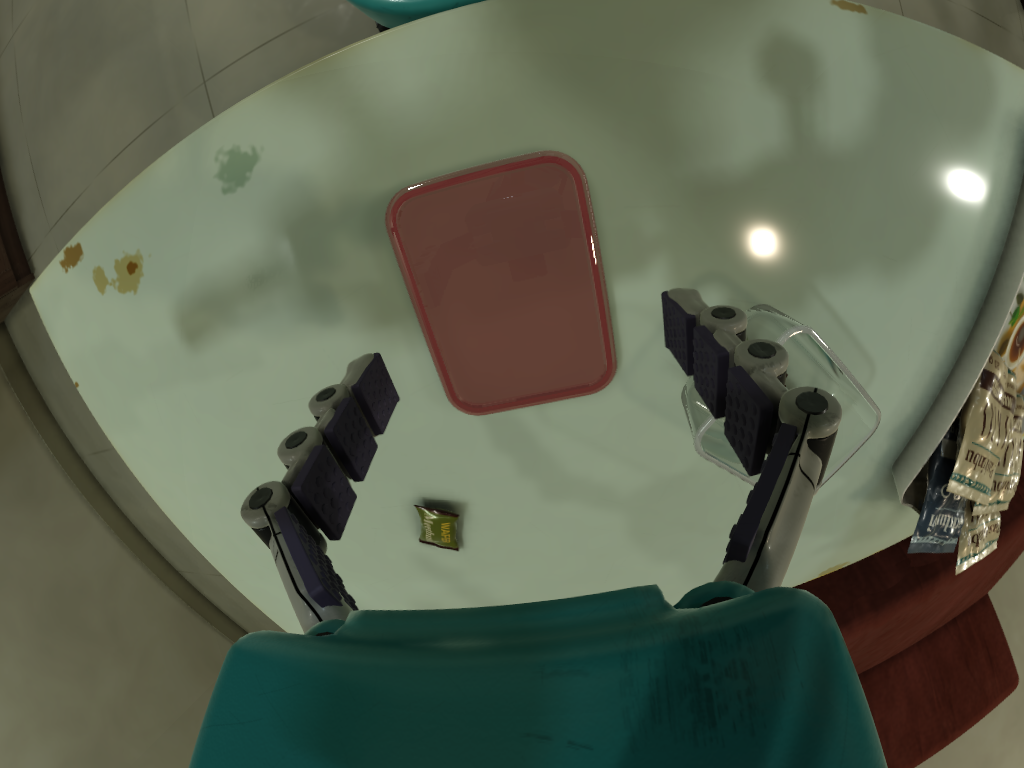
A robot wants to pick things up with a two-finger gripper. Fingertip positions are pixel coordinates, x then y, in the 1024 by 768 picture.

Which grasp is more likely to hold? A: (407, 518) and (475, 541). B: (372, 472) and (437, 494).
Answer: A

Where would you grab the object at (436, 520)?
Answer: [[396, 516], [482, 527]]

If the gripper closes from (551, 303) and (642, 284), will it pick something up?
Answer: Yes

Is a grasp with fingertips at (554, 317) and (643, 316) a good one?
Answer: Yes

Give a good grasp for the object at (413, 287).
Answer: [[537, 296], [649, 289]]

